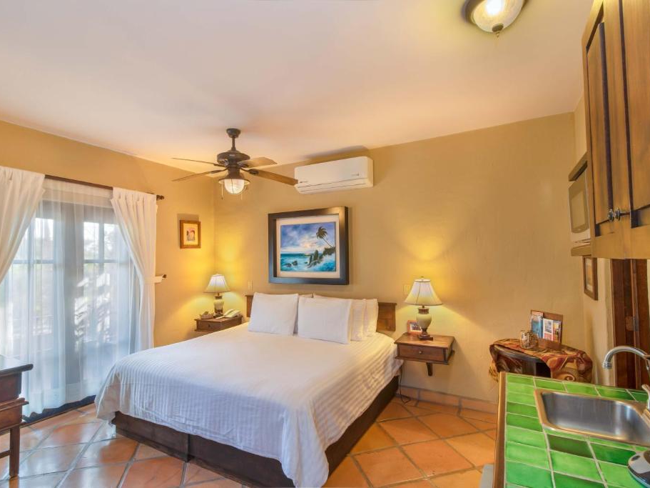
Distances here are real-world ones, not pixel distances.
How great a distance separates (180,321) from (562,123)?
4.52m

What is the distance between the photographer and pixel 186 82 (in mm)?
2152

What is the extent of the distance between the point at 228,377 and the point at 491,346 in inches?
83.6

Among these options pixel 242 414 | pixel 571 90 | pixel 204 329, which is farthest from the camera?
pixel 204 329

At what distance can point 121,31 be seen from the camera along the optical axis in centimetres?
164

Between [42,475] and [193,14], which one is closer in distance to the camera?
[193,14]

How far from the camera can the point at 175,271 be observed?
4081 mm

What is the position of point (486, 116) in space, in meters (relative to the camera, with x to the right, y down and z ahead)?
(1.38, -1.09, 2.85)

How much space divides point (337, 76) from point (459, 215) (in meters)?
1.83

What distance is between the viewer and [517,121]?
2.98 metres

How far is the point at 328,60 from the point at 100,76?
1.44m

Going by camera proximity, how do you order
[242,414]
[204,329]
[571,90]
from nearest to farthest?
1. [242,414]
2. [571,90]
3. [204,329]

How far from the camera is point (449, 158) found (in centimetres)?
326

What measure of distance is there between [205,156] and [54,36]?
2.08 m

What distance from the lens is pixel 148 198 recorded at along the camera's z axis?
368 centimetres

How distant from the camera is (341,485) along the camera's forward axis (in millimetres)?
2084

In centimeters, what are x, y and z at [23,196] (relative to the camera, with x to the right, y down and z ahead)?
(-253, -40, 269)

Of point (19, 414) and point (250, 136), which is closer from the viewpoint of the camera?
point (19, 414)

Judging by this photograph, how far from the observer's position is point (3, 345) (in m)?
2.62

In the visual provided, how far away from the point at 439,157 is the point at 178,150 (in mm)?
2728

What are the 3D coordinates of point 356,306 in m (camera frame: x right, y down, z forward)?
(0.31, 0.63, 3.34)

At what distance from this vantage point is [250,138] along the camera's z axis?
3176 mm

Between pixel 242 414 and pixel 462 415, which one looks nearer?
pixel 242 414
